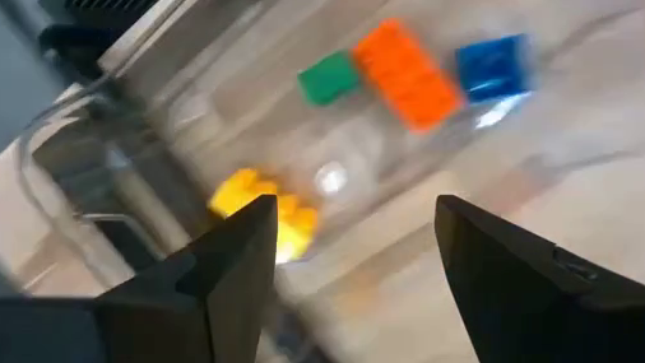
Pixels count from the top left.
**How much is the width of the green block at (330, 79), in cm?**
Roughly 2.1 centimetres.

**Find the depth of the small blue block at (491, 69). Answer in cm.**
Roughly 22.6 centimetres.

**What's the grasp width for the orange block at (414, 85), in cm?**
Roughly 3.4 centimetres.

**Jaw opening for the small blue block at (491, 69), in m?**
Roughly 0.034 metres.

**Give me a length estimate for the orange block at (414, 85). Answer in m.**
Roughly 0.065 metres.

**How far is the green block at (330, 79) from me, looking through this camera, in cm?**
Roughly 22.9 centimetres.

